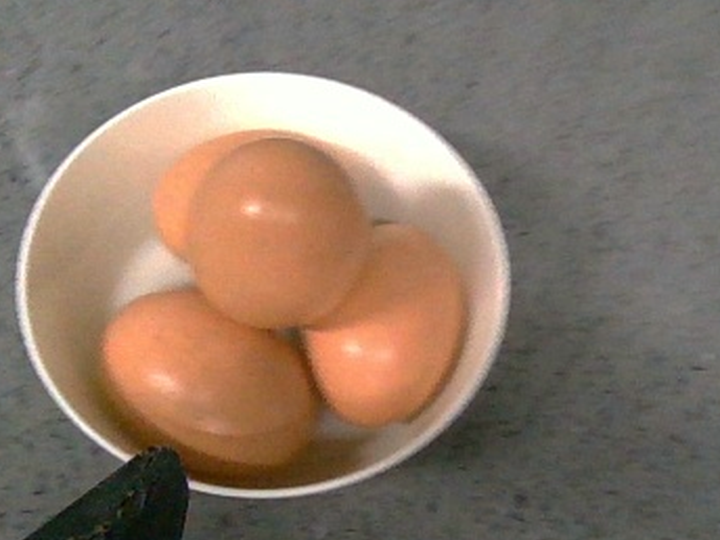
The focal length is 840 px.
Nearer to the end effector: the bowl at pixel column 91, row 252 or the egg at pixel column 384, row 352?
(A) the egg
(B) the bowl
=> (A)
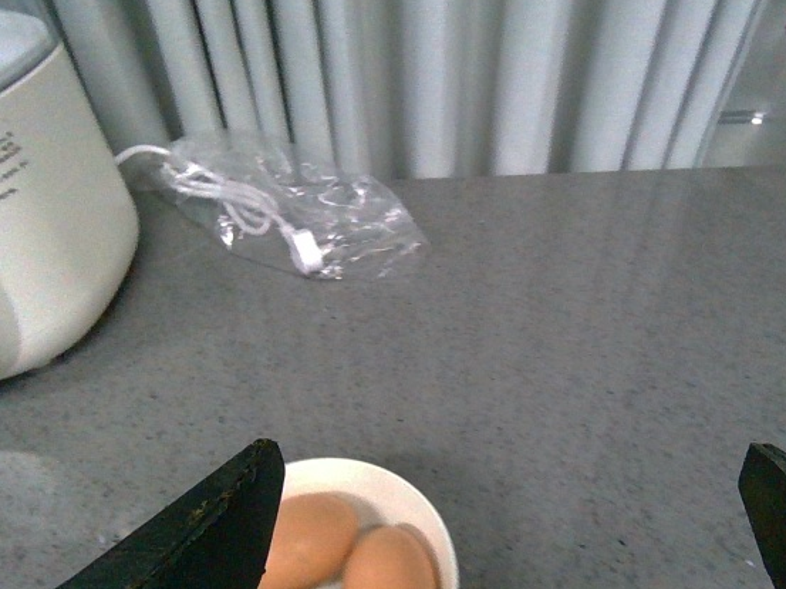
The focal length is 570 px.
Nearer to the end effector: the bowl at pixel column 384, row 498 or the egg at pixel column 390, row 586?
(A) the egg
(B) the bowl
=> (A)
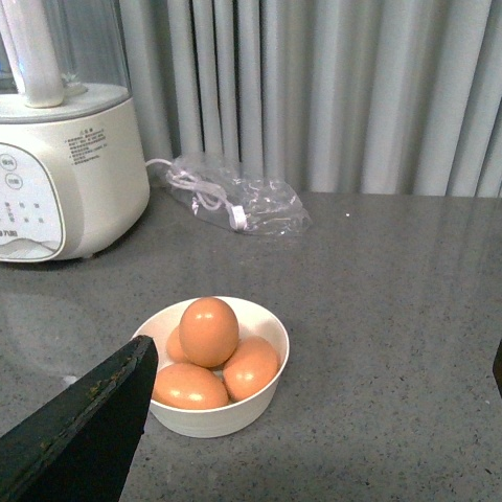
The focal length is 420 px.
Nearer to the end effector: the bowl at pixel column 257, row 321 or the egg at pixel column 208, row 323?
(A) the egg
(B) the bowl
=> (A)
